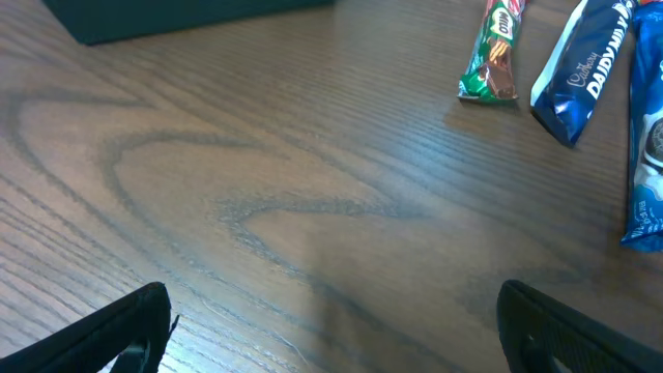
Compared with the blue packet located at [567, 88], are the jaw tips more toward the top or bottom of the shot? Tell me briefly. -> The jaw tips are nearer the bottom of the shot than the blue packet located at [567, 88].
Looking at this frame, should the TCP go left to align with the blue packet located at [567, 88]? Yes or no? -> No.
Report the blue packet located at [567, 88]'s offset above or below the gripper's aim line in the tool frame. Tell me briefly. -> It's 4 centimeters up in the gripper's frame.
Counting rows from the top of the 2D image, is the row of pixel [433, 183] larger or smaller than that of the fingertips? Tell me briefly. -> The row number is smaller for pixel [433, 183].
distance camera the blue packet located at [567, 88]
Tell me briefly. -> 19 centimeters.
